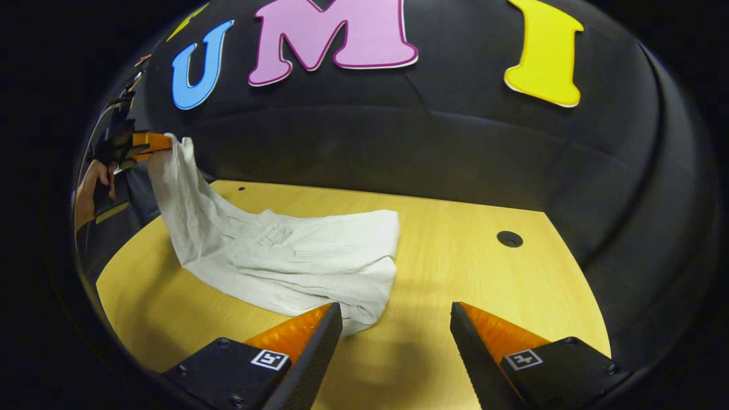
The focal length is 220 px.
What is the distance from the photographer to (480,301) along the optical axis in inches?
9.57

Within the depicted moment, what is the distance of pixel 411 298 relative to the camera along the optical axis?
0.267m

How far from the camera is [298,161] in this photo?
54.3cm

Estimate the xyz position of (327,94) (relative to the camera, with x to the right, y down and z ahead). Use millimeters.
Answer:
(-82, -255, 391)

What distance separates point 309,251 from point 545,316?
0.378m

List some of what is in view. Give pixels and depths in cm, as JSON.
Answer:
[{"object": "wooden table", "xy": [486, 269], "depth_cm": 29.2}]

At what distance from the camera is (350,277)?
27.5 centimetres

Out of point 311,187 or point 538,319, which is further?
point 311,187

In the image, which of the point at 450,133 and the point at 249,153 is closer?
the point at 450,133

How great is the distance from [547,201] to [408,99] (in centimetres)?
41.8

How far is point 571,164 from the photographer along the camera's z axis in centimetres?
30.5

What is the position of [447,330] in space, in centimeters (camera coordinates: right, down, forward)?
(9.7, 17.5, 21.2)

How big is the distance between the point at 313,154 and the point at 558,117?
1.814 ft

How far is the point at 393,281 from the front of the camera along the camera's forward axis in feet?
0.991

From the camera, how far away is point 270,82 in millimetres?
384

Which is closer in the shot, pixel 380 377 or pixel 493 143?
pixel 380 377

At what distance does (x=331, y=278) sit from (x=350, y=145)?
32.5 centimetres

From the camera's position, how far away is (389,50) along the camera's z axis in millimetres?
295
